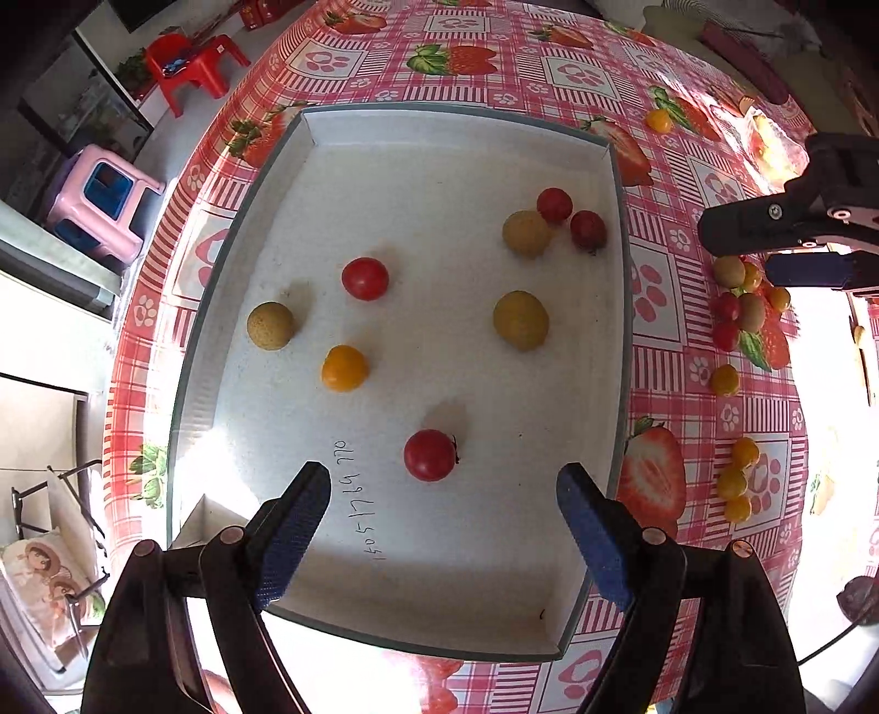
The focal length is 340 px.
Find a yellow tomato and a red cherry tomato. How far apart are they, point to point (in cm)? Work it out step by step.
Yellow tomato: pixel (346, 368), depth ≈ 14.6 cm
Red cherry tomato: pixel (364, 276), depth ≈ 15.2 cm
Gap across the image ≈ 4.4 cm
Depth gap = 15.2 - 14.6 = 0.6 cm
Distance = sqrt(gap across the image^2 + depth gap^2) = sqrt(4.4^2 + 0.6^2) = 4.4 cm
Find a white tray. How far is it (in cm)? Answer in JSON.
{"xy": [480, 573], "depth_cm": 14.6}
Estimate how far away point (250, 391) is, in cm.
16.3
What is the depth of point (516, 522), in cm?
15.0
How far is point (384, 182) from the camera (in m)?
0.184
